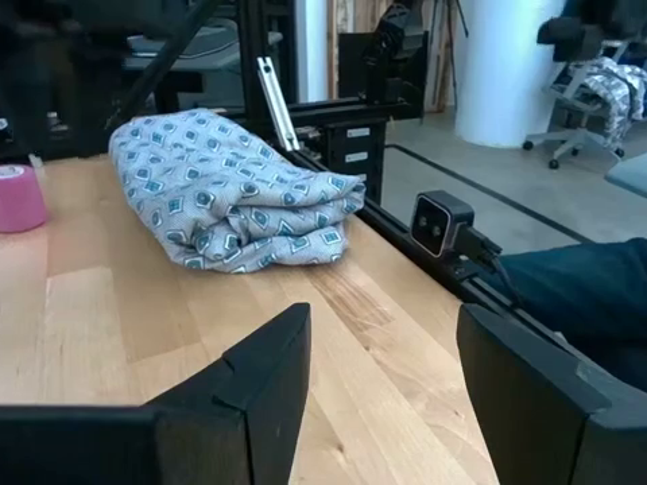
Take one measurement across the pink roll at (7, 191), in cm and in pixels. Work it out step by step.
Physical size ≈ 6.1 cm
Endpoints: (0, 166), (19, 231)
Apparent size = sqrt((19 - 0)^2 + (231 - 166)^2) = 68 px
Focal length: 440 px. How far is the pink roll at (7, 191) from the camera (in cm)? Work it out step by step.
Depth = focal length * physical size / apparent size = 440 * 6.1 / 68 = 39.5 cm
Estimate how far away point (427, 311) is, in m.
0.328
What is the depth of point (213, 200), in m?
0.338
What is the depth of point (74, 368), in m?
0.271
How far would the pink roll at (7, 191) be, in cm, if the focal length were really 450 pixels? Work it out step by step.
Depth = focal length * physical size / apparent size = 450 * 6.1 / 68 = 40.4 cm
